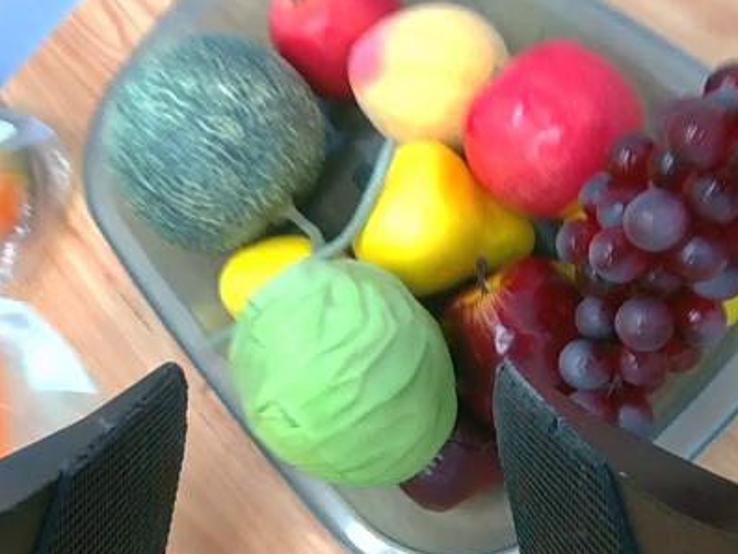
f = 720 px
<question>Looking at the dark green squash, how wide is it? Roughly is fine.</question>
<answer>5 inches</answer>
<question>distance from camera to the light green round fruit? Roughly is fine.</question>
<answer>10 inches</answer>
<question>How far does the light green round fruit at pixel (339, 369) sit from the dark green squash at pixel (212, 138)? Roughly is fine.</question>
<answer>6 inches</answer>
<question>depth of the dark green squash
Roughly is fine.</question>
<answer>14 inches</answer>
